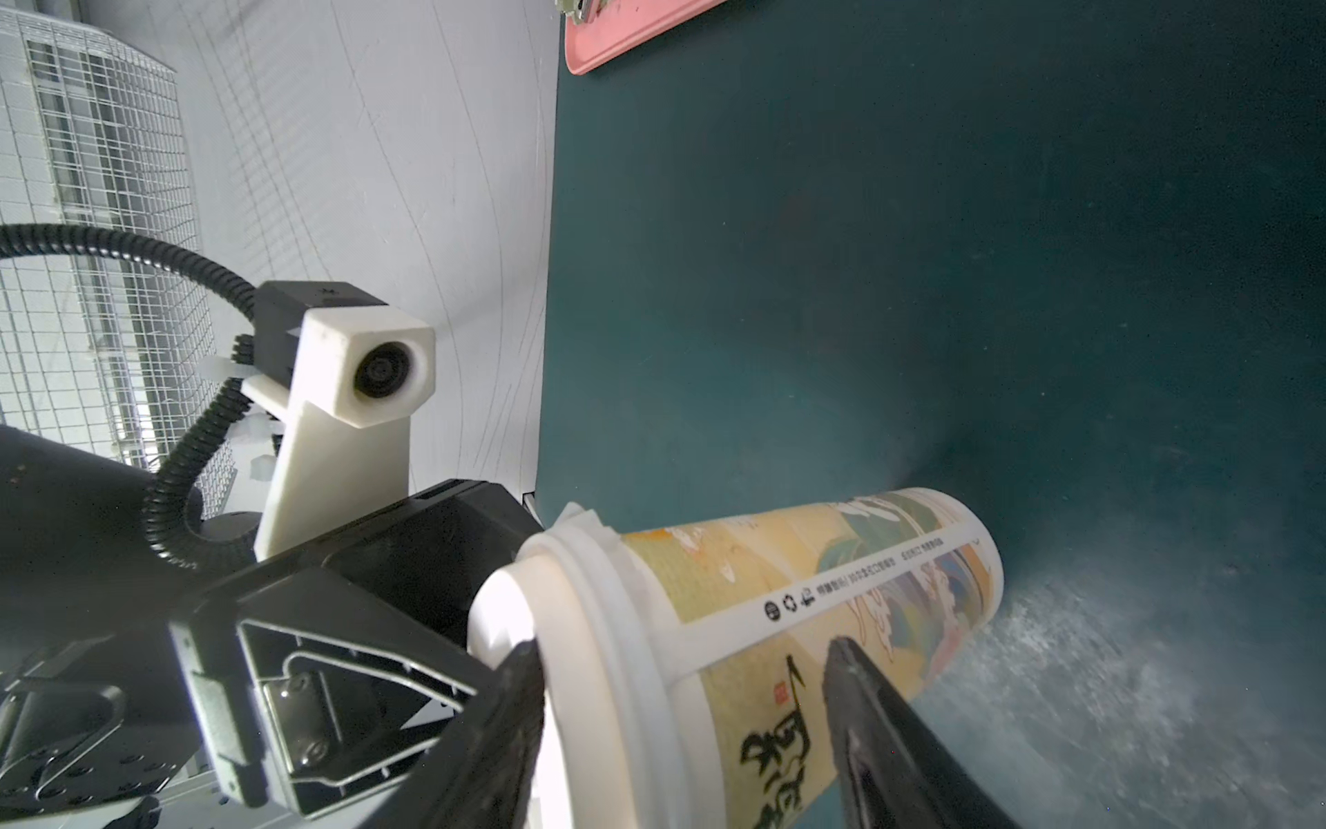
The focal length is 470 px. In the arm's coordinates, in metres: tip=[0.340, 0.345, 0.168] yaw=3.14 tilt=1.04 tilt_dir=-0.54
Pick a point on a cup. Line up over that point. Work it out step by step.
Cup: pixel (684, 623)
Spot straight below the gripper: (700, 663)
Offset right in the image ~ -0.003 m
Offset up in the image ~ 0.007 m
Image right, in the arm's axes = (cos(yaw), sin(yaw)) = (cos(3.14), sin(3.14)) = (-1.000, 0.002)
Image up, in the arm's axes = (-sin(yaw), cos(yaw)) = (-0.002, -1.000)
Move = offset right * image right + offset up * image up = -0.003 * (-1.000, 0.002) + 0.007 * (-0.002, -1.000) = (0.003, -0.007) m
Target = tip + move = (0.340, 0.345) + (0.003, -0.007) = (0.343, 0.338) m
Distance to move = sqrt(0.003**2 + (-0.007)**2) = 0.008 m
Lined up already (within 0.02 m)? 0.008 < 0.02, so yes
